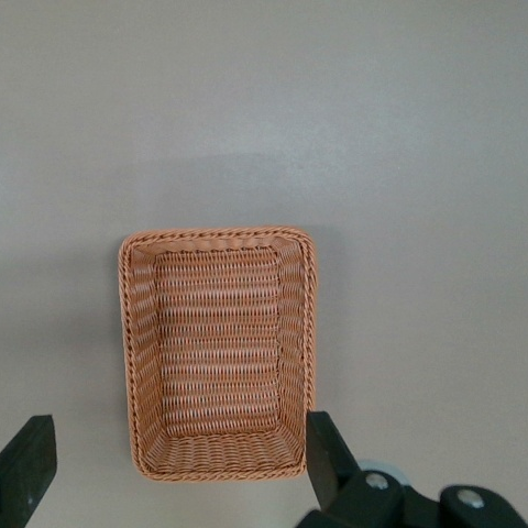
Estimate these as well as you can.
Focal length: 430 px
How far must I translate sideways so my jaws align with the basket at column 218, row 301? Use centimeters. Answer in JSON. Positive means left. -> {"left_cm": -2.7}
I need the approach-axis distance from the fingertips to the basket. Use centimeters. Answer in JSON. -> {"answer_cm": 42.2}
